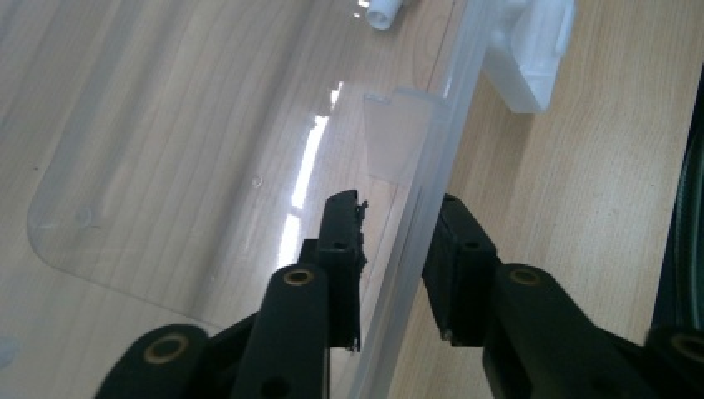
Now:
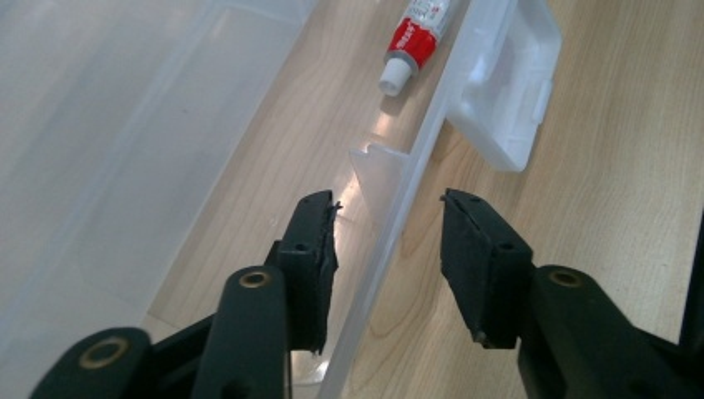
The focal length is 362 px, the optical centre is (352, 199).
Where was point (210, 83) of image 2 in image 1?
[147, 15]
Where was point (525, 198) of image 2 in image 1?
[516, 127]
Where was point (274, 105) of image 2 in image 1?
[230, 38]
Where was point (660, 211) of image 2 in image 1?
[649, 132]
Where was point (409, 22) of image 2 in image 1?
out of view
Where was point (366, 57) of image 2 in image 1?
out of view
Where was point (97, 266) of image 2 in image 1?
[43, 242]
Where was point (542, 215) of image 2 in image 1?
[534, 144]
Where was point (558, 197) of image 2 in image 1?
[550, 123]
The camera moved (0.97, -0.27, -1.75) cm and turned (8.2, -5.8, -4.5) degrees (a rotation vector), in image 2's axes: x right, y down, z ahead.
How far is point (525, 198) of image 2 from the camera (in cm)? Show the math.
Match in image 1: (516, 127)
Lens distortion: small
Without the rotation = (516, 127) rotated by (-8.2, 5.8, 4.5) degrees = (563, 192)
Parallax in x = 563 - 525 = 38 px
Pixels from centre = 563 - 352 = 211 px
Depth = (focal length · move right - pixels from centre · move ahead) / parallax = (362 · 0.97 - 211 · (-1.75)) / 38 = (351.14 - (-369.25)) / 38 = 720.39 / 38 = 19.0 cm
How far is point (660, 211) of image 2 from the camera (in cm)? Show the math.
Match in image 1: (649, 132)
Lens distortion: small
Without the rotation = (649, 132) rotated by (-8.2, 5.8, 4.5) degrees = (715, 208)
Parallax in x = 715 - 660 = 55 px
Pixels from centre = 715 - 352 = 363 px
Depth = (focal length · move right - pixels from centre · move ahead) / parallax = (362 · 0.97 - 363 · (-1.75)) / 55 = (351.14 - (-635.25)) / 55 = 986.39 / 55 = 17.9 cm
